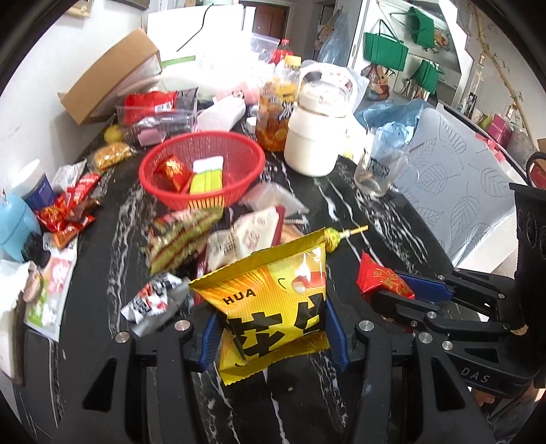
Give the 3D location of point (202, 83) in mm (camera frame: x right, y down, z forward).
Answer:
(-200, -427, 473)

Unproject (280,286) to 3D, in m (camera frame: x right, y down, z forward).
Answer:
(0.004, 0.026, 0.097)

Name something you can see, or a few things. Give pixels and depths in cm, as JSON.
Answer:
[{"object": "yellow snack bag", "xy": [276, 297], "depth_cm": 9.3}, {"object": "red basket", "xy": [238, 150], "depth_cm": 32.2}, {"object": "white lidded jug", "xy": [315, 136], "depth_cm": 29.4}]

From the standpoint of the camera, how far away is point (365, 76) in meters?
1.432

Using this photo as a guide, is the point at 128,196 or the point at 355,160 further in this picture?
the point at 355,160

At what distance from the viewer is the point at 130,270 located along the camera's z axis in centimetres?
20.2

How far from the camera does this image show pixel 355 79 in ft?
1.601

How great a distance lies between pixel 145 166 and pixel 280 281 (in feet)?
0.845

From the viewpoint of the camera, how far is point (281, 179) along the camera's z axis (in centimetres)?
34.6

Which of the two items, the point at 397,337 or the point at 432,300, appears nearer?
the point at 397,337

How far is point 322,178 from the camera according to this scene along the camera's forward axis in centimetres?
36.7

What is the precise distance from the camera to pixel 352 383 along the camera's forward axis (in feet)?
0.509

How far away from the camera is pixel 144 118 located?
373 millimetres

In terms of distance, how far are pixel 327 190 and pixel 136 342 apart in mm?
339

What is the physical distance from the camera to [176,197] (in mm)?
207

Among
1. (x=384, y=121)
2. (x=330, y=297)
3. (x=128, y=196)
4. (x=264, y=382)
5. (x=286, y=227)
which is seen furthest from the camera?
(x=384, y=121)

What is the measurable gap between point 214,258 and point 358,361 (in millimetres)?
142

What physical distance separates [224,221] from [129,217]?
14.4cm
